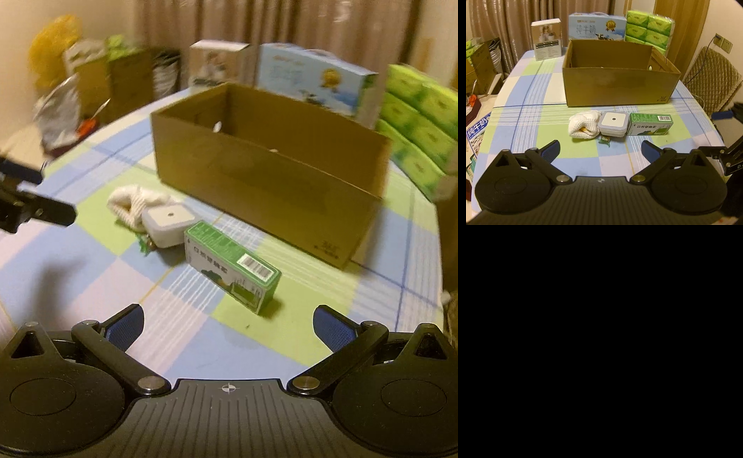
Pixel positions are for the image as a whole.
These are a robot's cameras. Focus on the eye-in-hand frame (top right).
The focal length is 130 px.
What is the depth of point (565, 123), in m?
0.330
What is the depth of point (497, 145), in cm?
25.1
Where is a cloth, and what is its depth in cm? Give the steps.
Location: (584, 125)
Opposite edges: (568, 123), (598, 125)
Size in pixels = sqrt((598 - 568)^2 + (125 - 123)^2) = 30 px
Actual size ≈ 6.5 cm
Distance = focal length * actual size / size in pixels = 130 * 6.5 / 30 = 28.2 cm
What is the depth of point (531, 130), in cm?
30.2
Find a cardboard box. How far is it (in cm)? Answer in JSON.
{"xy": [618, 86], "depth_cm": 33.2}
